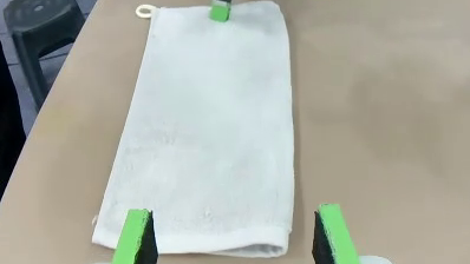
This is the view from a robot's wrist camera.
<question>From this photo, how wide is the white towel at <206, 149>?
A. 3.4in
B. 6.9in
C. 14.1in
D. 28.7in</question>
<answer>B.</answer>
<question>Give the depth of the black stool at <43, 19> relative to the camera.
A. 34.1in
B. 84.9in
C. 53.8in
D. 134.0in</question>
<answer>C.</answer>
<question>the depth at the white towel at <206, 149>?
A. 5.2in
B. 17.0in
C. 9.4in
D. 30.5in</question>
<answer>B.</answer>
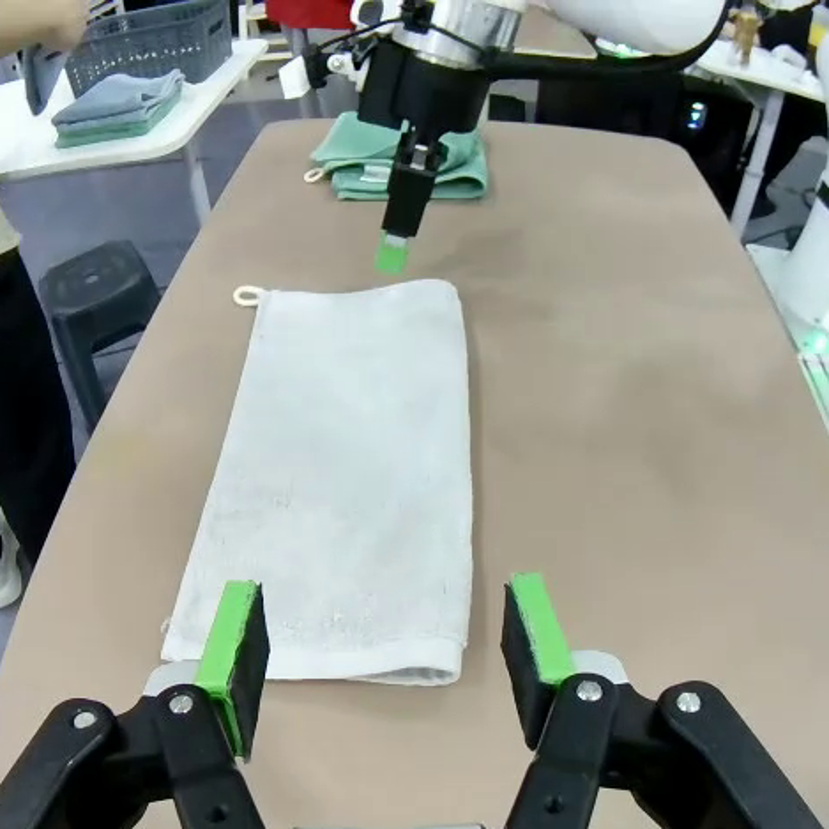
<question>Give the depth of the dark grey basket at <184, 36> relative to the camera.
A. 135.7in
B. 19.9in
C. 71.6in
D. 37.8in</question>
<answer>D.</answer>
<question>the depth at the black stool at <98, 296>?
A. 53.7in
B. 87.5in</question>
<answer>A.</answer>
